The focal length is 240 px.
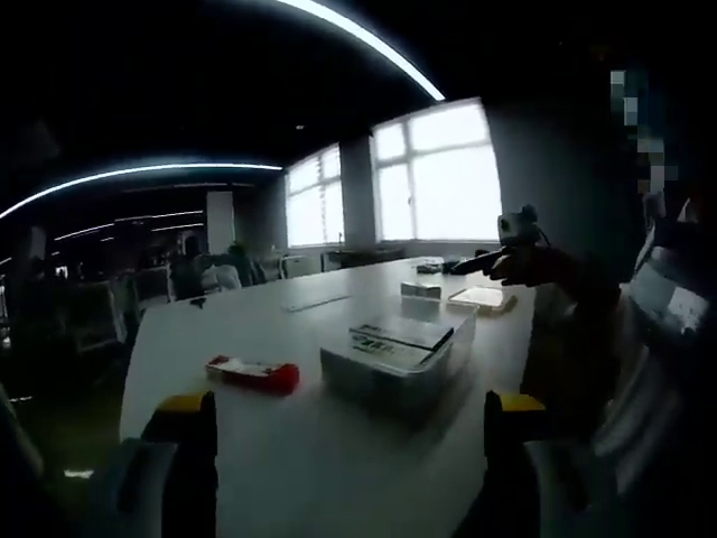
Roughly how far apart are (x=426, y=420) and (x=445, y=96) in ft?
9.538

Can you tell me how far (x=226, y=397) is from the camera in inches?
10.13

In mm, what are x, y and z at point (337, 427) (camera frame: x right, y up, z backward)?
(-17, -145, -213)

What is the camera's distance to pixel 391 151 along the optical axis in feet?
9.547

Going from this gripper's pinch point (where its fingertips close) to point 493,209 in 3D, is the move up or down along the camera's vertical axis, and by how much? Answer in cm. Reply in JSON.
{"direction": "up", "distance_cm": 87.7}

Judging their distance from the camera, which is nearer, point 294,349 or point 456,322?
point 456,322

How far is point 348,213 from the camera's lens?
11.959ft

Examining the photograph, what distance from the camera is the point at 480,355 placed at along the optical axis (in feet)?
1.069

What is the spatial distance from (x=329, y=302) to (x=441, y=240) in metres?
2.291

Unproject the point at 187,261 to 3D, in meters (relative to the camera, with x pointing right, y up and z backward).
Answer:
(-1.207, 0.175, -1.403)

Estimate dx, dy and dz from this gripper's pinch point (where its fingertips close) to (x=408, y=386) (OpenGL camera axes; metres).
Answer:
(0.052, -0.042, -0.079)

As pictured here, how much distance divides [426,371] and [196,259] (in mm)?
1713

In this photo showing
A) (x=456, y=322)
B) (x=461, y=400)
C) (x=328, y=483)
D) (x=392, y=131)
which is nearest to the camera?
(x=328, y=483)

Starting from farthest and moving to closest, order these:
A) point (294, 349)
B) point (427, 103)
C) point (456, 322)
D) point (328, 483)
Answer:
point (427, 103) → point (294, 349) → point (456, 322) → point (328, 483)

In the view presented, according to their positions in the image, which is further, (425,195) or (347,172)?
(347,172)

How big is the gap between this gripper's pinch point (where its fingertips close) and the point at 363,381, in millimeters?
123

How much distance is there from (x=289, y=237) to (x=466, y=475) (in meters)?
5.250

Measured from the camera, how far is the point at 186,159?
9.597ft

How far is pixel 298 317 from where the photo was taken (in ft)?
1.959

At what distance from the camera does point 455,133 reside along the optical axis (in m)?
2.199

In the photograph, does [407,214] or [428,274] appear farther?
[407,214]

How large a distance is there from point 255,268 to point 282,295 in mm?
899

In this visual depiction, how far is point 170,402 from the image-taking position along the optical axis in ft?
0.217

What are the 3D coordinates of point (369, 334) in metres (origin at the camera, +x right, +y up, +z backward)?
(0.019, -0.063, -0.305)

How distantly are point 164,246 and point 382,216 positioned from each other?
4.897 metres

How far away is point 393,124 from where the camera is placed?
275.8cm

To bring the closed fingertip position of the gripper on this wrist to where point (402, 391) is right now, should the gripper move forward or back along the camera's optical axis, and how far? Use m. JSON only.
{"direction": "forward", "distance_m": 0.084}
